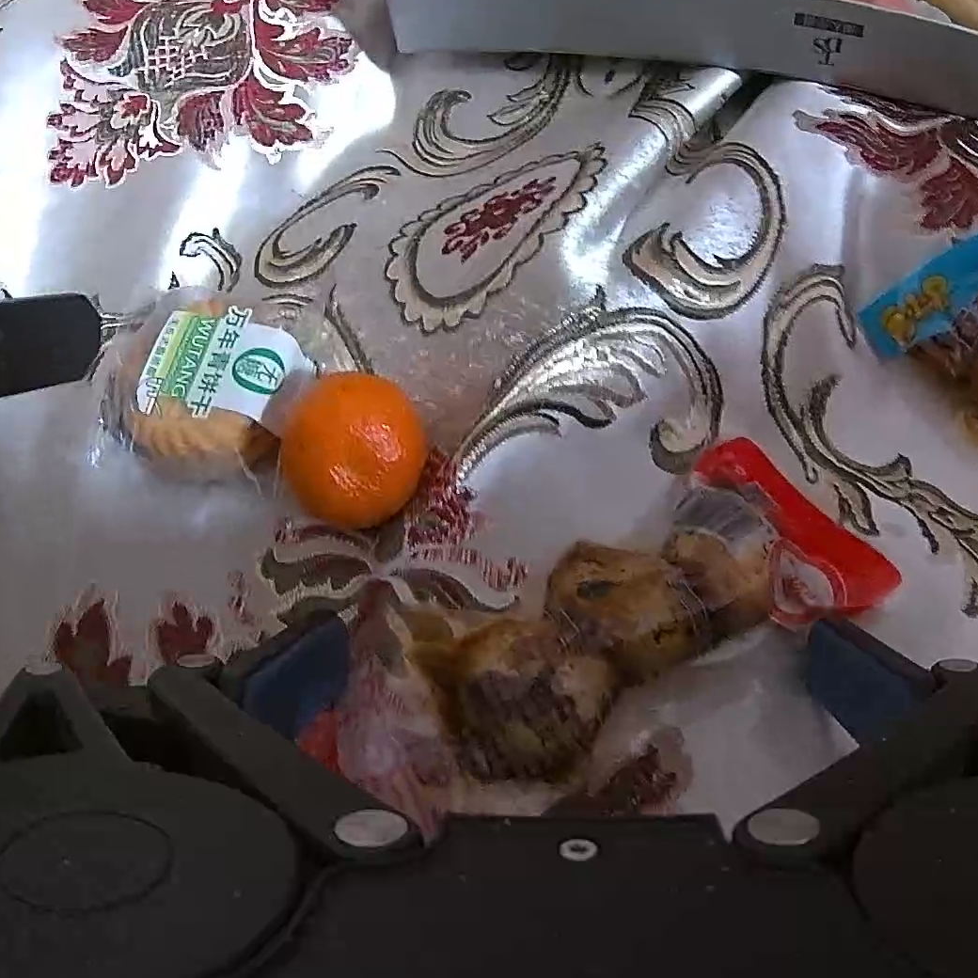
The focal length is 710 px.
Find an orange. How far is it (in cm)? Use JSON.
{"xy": [354, 447], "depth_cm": 16.0}
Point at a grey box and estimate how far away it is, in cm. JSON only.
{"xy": [609, 13], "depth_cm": 21.6}
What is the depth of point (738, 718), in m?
0.134
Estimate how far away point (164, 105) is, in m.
0.222
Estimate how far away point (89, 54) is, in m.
0.209
